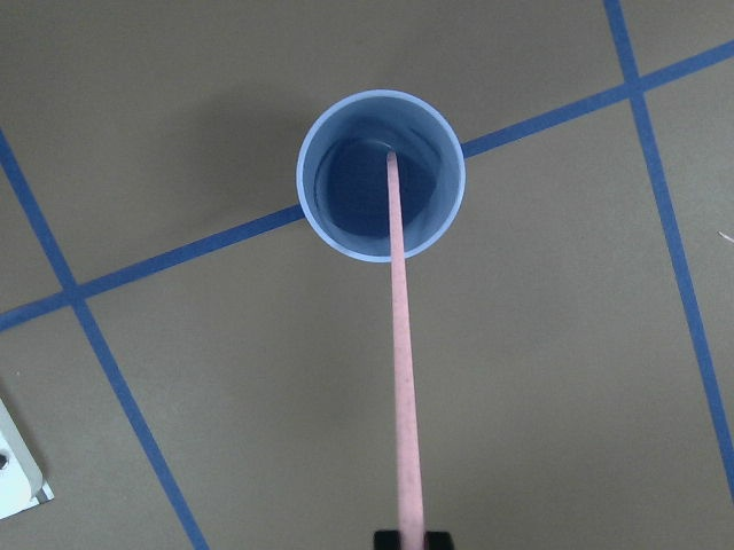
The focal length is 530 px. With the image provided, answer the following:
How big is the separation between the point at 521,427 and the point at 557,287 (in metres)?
0.108

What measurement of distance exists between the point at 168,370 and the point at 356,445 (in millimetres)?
143

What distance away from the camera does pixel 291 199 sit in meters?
0.351

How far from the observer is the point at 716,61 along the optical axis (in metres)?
0.347

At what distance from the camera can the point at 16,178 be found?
340 millimetres

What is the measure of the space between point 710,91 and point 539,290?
0.565ft

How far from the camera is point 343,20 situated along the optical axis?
33.2 centimetres

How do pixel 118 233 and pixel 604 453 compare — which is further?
pixel 604 453

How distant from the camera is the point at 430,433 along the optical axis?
0.387 metres

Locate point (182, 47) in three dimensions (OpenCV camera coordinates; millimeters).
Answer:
(-116, -141, 331)

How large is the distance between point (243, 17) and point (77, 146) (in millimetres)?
134

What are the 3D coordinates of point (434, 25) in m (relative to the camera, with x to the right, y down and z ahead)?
(0.042, -0.157, 0.335)

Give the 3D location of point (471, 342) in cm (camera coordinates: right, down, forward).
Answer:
(7.3, 4.9, 37.5)

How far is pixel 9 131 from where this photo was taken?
1.098ft

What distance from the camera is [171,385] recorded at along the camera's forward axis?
14.61 inches

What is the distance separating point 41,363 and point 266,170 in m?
0.205

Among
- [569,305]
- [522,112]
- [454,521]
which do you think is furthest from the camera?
[454,521]

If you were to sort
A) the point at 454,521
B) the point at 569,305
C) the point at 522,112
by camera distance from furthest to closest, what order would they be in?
the point at 454,521 > the point at 569,305 > the point at 522,112

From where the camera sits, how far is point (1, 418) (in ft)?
1.188

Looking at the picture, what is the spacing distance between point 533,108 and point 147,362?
312 millimetres

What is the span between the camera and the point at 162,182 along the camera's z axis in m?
0.345

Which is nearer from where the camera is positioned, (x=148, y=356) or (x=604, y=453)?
(x=148, y=356)
